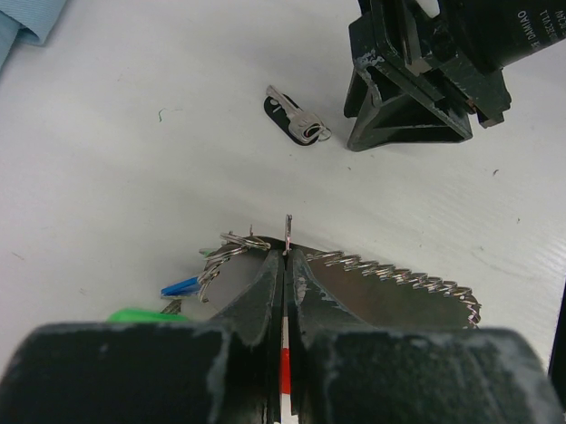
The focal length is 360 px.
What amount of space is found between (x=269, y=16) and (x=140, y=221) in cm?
19.0

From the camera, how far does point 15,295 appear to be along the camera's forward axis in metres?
0.200

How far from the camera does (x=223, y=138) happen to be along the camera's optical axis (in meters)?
0.245

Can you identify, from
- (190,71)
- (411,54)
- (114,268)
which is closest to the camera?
(411,54)

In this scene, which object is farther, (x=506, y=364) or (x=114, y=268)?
(x=114, y=268)

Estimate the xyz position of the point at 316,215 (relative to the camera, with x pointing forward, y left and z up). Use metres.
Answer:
(0.235, -0.022, -0.002)

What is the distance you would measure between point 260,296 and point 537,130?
29.3 cm

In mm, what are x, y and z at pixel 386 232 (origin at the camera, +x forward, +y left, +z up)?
(237, -70, -14)

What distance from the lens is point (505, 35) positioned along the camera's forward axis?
0.136m

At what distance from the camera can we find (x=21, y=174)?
0.727ft

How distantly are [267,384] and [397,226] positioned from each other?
0.667 ft

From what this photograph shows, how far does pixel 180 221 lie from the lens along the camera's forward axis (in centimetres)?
22.4

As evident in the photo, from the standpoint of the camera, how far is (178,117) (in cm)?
24.6

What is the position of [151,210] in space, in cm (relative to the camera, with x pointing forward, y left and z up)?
(22.4, 8.3, 0.1)

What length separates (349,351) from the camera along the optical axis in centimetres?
3.2

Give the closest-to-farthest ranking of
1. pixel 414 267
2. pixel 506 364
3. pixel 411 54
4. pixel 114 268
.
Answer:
pixel 506 364, pixel 411 54, pixel 114 268, pixel 414 267

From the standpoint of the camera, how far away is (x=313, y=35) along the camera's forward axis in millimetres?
281

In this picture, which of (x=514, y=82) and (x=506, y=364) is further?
(x=514, y=82)

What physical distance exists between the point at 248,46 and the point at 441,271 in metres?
0.216

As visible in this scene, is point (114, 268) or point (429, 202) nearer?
point (114, 268)

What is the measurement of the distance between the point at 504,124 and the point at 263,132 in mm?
193

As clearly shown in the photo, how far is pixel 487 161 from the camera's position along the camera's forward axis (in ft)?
0.863

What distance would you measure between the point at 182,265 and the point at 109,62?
0.513 feet
